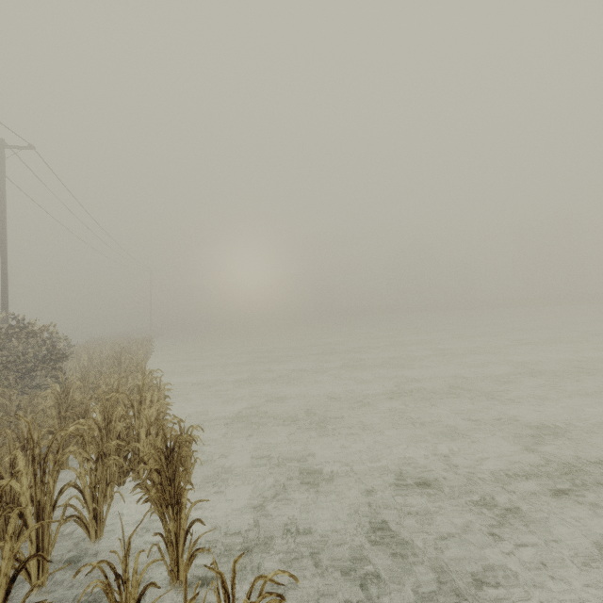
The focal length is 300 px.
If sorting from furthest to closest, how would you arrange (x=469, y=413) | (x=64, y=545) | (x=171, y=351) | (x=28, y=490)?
(x=171, y=351)
(x=469, y=413)
(x=64, y=545)
(x=28, y=490)

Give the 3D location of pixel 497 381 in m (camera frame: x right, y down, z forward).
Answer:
(6.96, 2.83, 10.73)

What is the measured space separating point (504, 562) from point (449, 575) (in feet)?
2.28

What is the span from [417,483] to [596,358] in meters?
13.0

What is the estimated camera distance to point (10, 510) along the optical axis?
334 centimetres

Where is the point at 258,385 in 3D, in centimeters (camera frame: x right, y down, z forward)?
(-185, 364, 1302)

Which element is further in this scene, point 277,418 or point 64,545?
point 277,418

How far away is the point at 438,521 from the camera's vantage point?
4262mm

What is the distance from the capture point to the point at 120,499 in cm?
538

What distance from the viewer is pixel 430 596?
10.5 ft

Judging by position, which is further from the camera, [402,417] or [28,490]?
[402,417]

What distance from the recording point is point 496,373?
462 inches

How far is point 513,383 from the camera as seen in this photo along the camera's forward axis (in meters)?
10.3

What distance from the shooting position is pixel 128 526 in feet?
15.3

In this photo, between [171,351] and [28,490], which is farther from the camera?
[171,351]

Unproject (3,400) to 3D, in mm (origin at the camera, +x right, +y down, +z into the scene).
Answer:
(-8044, 2681, 8133)

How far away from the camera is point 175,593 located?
3449 millimetres

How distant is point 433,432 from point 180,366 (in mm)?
17662

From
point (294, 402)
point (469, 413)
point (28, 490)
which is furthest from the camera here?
point (294, 402)

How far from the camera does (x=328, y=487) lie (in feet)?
17.3
